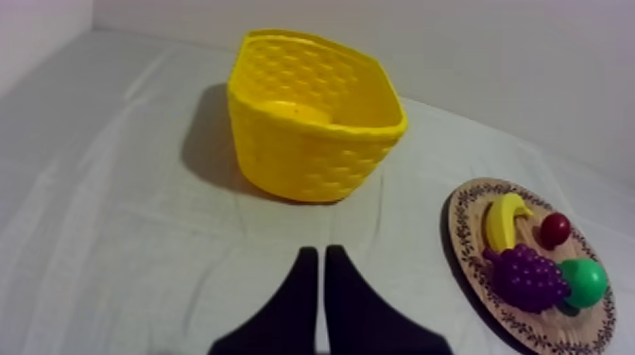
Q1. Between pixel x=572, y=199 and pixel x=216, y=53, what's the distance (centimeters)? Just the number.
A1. 77

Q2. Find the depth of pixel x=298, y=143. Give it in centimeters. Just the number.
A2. 33

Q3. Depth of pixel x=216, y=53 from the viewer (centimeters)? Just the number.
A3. 63

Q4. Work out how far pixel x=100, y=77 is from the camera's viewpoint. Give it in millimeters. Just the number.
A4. 485

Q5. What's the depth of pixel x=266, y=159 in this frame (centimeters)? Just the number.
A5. 36

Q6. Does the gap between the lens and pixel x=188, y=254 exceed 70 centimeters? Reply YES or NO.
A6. NO

